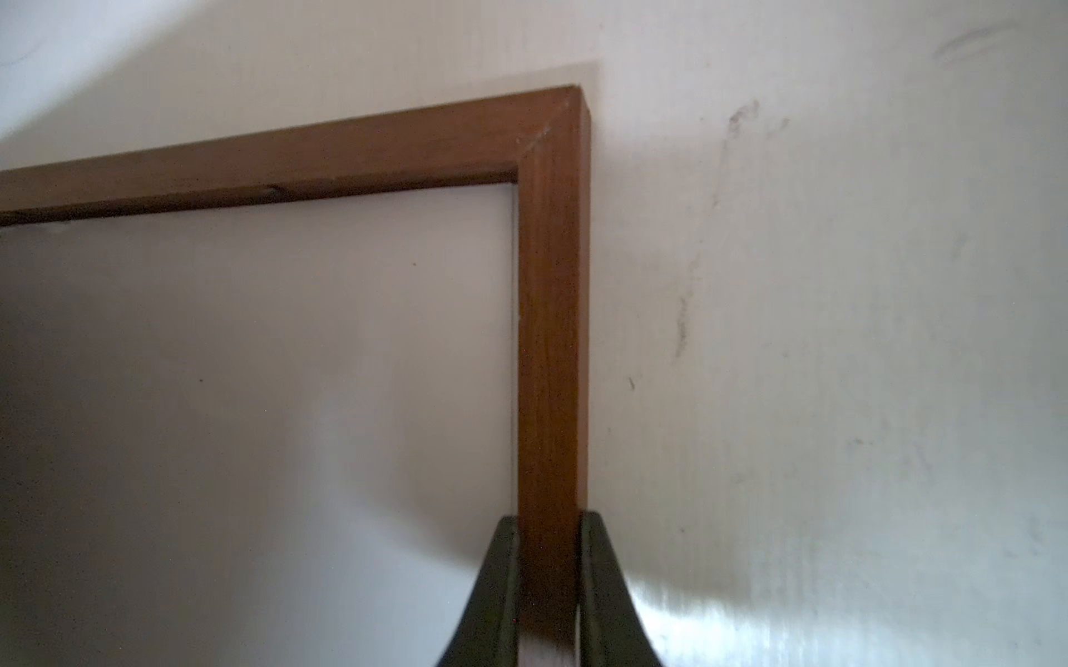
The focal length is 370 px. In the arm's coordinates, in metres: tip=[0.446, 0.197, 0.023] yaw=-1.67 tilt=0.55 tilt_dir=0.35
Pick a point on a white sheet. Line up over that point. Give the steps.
White sheet: at (290, 346)
Going straight down, the gripper lands at: (542, 538)
Gap right in the image ≈ -0.087 m
Gap up in the image ≈ 0.045 m
Image right, in the arm's axes = (cos(yaw), sin(yaw)) = (cos(-1.67), sin(-1.67)) = (-0.099, -0.995)
Image up, in the arm's axes = (-sin(yaw), cos(yaw)) = (0.995, -0.099)
Move = gap right * image right + gap up * image up = -0.087 * (-0.099, -0.995) + 0.045 * (0.995, -0.099) = (0.053, 0.082) m
Goal = tip + move = (0.446, 0.197) + (0.053, 0.082) = (0.499, 0.279) m
Distance to move = sqrt(0.053^2 + 0.082^2) = 0.098 m
Already lined up (within 0.02 m)? 0.098 >= 0.02, so no
